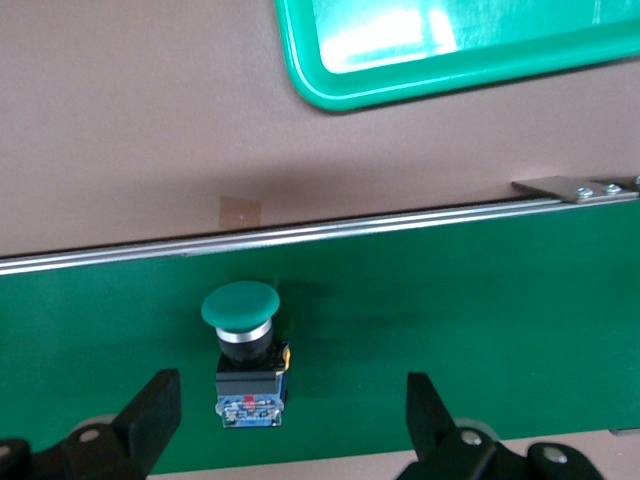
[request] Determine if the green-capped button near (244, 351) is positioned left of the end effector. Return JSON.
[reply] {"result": true}
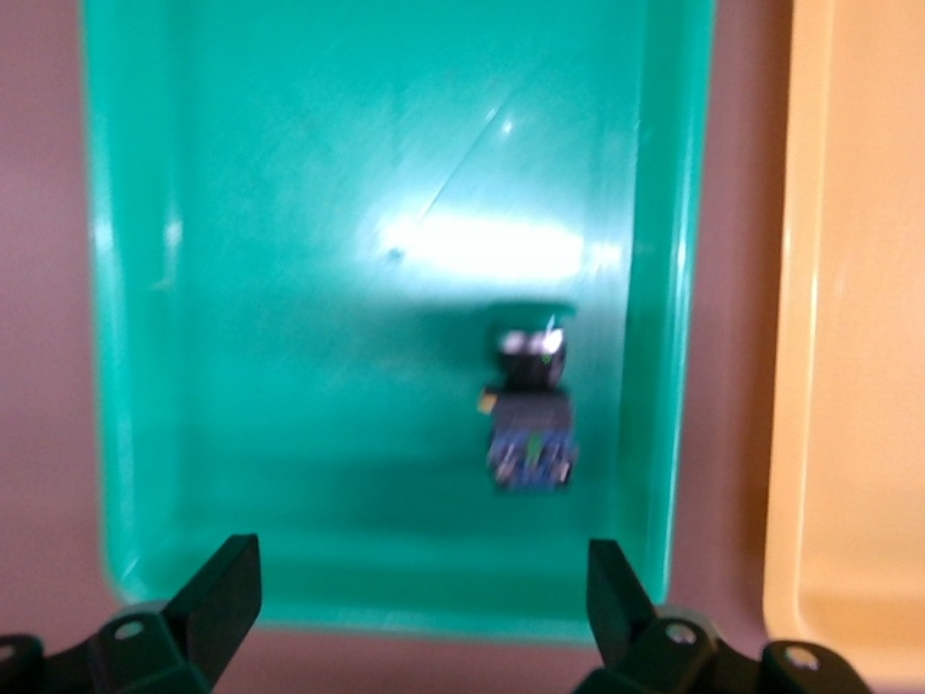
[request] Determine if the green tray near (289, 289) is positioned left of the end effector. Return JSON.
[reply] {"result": true}
